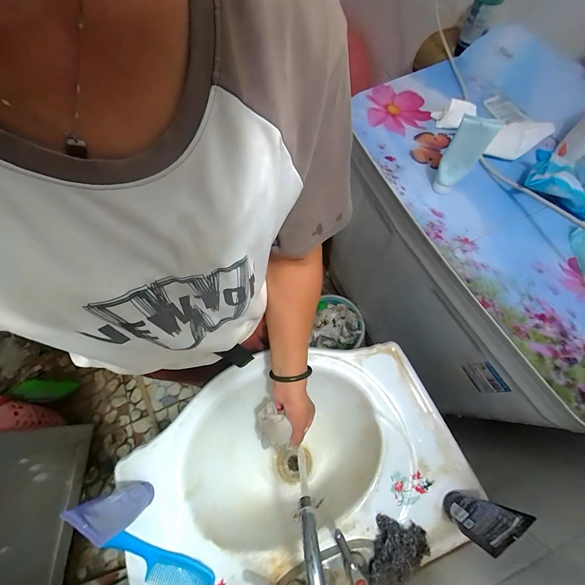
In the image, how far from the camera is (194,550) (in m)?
0.478

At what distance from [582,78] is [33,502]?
2087mm

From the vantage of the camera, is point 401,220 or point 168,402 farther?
point 168,402

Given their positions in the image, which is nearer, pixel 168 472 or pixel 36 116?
pixel 36 116

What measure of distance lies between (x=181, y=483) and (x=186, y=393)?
89.6 centimetres

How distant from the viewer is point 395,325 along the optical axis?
0.869 m

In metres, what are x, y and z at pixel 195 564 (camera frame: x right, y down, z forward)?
(-0.163, 0.458, 0.472)

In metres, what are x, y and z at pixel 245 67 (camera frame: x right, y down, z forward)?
(-0.029, -0.140, 0.175)

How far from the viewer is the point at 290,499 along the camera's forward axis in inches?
23.66

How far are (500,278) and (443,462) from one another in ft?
1.153

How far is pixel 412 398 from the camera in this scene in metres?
0.553

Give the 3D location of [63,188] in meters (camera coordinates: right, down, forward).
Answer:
(-0.131, -0.060, 0.160)

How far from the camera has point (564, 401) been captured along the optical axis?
425 millimetres

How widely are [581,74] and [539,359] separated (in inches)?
24.45

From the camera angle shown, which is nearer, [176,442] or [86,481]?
[176,442]

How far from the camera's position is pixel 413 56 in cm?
108.2

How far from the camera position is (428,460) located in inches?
20.21

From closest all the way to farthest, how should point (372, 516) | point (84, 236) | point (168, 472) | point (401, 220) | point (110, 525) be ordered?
point (84, 236)
point (110, 525)
point (372, 516)
point (168, 472)
point (401, 220)

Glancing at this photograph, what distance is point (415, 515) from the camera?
481 millimetres

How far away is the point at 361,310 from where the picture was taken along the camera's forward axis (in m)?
1.143

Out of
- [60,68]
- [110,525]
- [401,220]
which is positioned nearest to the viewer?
[60,68]

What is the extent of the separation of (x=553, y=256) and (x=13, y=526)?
180.0cm

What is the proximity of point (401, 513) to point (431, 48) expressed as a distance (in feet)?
4.050
